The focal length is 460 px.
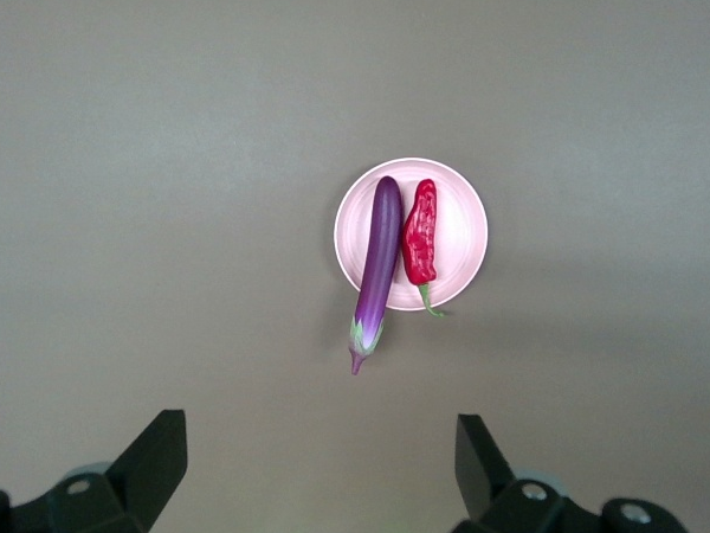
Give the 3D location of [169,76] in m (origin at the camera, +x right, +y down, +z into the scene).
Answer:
(-0.244, -0.250, 0.597)

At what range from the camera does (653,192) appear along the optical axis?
604 millimetres

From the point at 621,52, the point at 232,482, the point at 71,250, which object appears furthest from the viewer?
the point at 232,482

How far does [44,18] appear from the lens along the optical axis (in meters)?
0.590

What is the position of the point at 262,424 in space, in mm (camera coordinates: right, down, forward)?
(-135, 230, 664)

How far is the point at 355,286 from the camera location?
1.985ft

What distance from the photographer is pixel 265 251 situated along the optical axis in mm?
628

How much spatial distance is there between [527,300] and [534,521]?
1.870 feet

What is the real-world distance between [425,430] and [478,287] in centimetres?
22.0

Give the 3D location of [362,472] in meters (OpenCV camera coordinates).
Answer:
(0.011, 0.301, 0.671)

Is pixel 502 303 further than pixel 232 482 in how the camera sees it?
No

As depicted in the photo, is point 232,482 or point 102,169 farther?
point 232,482

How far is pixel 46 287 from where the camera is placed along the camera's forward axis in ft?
2.106

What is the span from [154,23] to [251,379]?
0.496 m

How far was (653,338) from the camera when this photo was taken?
632 mm

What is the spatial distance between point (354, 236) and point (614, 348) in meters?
0.393

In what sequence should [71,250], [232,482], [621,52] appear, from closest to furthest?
[621,52] < [71,250] < [232,482]

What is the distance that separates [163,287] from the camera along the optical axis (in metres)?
0.638

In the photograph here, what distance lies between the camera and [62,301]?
645mm

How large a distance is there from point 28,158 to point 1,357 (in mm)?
292

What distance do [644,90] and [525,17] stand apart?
17.9 cm

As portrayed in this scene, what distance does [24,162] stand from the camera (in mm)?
617
